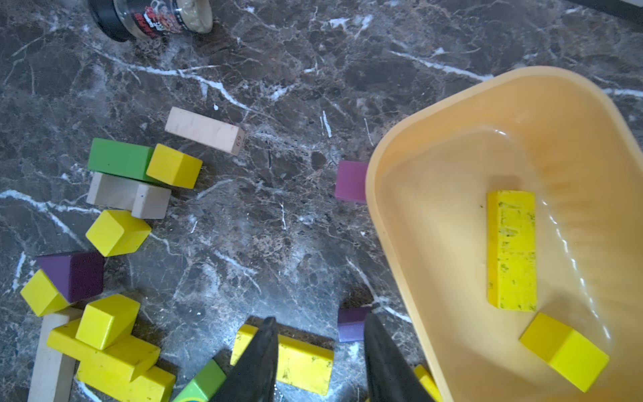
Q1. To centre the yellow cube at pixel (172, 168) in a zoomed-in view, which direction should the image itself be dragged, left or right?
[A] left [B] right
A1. B

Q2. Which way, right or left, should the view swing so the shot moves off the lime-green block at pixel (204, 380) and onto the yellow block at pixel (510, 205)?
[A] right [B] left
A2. A

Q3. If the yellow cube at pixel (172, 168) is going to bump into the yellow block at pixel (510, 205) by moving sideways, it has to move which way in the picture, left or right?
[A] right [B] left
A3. A

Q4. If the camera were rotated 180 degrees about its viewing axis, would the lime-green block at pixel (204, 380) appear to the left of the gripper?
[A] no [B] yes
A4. A

